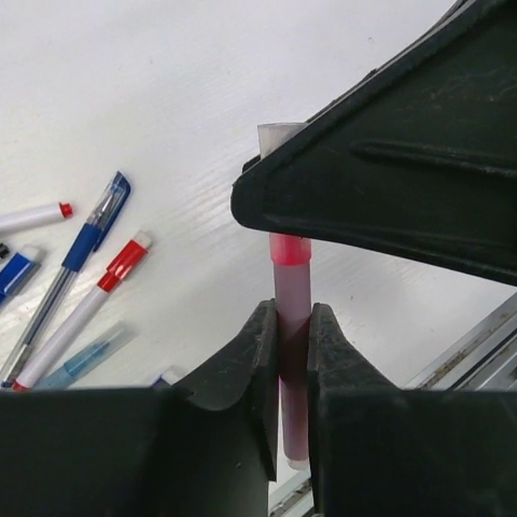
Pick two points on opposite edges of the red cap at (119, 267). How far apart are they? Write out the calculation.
Real size: about 4.0 cm
Endpoints: (102, 287), (147, 236)
Size in pixels = sqrt((147 - 102)^2 + (287 - 236)^2) = 68 px
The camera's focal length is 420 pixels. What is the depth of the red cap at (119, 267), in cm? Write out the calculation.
Distance = focal length * real size / size in pixels = 420 * 4.0 / 68 = 24.7 cm
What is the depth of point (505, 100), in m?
0.090
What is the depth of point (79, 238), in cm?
24.5
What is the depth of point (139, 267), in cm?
26.2
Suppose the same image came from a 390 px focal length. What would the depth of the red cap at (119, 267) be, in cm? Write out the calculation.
Distance = focal length * real size / size in pixels = 390 * 4.0 / 68 = 22.9 cm
